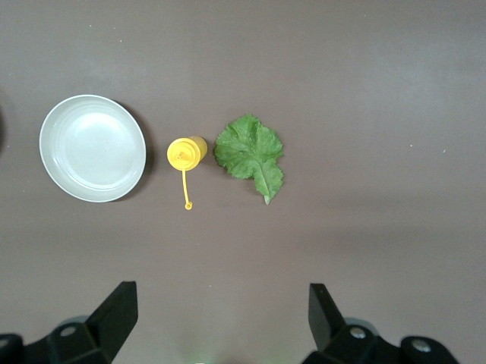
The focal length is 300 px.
camera frame is x right, y down, z forward. where is the leaf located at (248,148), in inches? (0.3, -2.6, 21.5)
Can you work out the 3D position of the yellow squeeze bottle relative to the camera? Please use x right, y down, z forward and give the numbers in inches. (-3.2, -1.7, 16.1)
